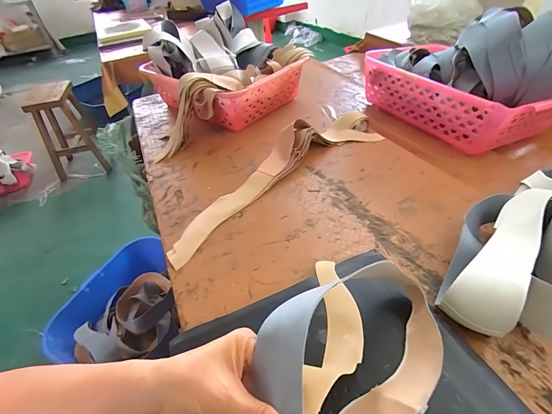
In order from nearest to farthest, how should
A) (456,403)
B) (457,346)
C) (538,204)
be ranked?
(456,403), (457,346), (538,204)

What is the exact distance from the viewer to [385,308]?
1.267 feet

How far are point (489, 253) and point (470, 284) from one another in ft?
0.208

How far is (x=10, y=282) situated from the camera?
1307mm

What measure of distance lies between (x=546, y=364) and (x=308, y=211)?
361mm

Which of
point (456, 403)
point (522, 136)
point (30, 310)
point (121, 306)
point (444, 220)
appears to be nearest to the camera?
point (456, 403)

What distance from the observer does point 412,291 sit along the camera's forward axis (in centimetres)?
39.3

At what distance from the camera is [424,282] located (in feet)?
1.377

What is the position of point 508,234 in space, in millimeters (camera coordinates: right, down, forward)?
(311, 37, 399)

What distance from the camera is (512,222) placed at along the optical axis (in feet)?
1.366

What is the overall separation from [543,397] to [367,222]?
0.952 ft

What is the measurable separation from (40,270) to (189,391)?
4.847 ft

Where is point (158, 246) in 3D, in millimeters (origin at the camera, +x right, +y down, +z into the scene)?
(-474, 159, 1196)

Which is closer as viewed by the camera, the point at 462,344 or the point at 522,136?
the point at 462,344

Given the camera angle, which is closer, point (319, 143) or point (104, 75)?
point (319, 143)

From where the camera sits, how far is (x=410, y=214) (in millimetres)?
516

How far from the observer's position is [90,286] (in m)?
1.090

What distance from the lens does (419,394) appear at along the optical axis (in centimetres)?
27.7

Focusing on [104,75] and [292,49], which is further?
[104,75]

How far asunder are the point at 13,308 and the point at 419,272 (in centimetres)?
152.2

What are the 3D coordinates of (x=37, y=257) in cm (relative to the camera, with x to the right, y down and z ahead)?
(-116.6, 24.7, 144.7)

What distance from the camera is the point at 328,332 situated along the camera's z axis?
359 mm

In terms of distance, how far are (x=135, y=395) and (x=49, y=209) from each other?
5.829 feet
